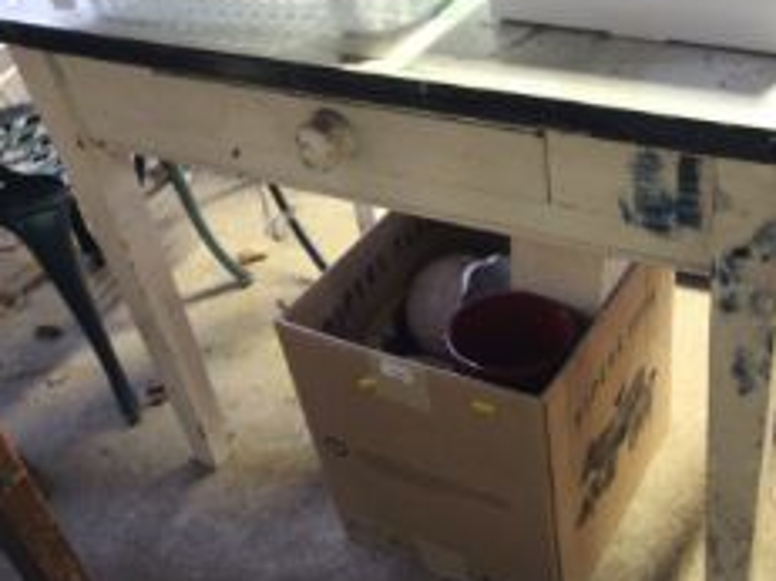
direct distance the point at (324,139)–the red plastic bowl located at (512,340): 0.49m
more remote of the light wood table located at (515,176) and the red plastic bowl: the red plastic bowl
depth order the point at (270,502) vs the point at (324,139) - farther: the point at (270,502)
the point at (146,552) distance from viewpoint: 1.70m
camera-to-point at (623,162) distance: 1.00m
